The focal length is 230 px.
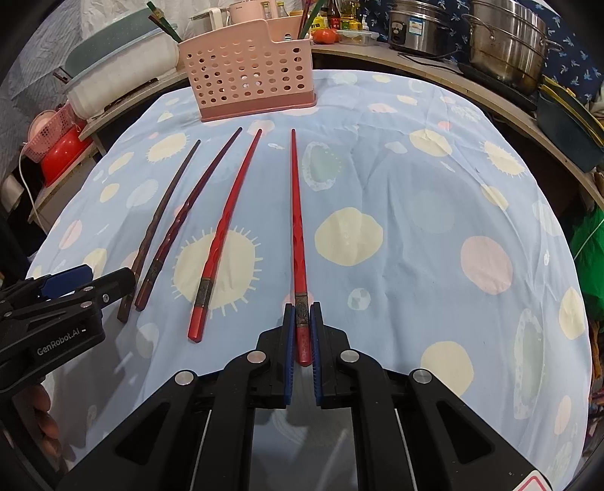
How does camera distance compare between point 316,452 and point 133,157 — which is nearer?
point 316,452

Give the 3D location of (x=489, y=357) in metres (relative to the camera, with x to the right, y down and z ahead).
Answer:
(0.110, 0.061, 0.096)

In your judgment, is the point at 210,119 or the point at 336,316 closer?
the point at 336,316

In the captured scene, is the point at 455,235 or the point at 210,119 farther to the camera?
the point at 210,119

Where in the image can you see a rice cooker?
[419, 26]

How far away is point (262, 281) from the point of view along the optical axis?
14.4cm

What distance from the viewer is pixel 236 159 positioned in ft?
0.732

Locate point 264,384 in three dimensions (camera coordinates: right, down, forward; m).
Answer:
(-0.013, 0.041, 0.065)

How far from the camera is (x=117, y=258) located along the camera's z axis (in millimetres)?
164

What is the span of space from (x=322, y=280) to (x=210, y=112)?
324mm

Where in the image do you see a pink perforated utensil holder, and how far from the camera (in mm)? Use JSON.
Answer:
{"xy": [249, 71], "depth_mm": 241}

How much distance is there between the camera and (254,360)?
0.072m

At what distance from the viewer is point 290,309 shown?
0.377 ft

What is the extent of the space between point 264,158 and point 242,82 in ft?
0.514

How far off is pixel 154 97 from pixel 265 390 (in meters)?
0.728

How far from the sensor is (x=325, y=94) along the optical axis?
30.6 centimetres

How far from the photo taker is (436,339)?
11.1 centimetres

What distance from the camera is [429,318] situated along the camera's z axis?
4.67 inches

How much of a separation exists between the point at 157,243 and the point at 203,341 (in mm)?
99
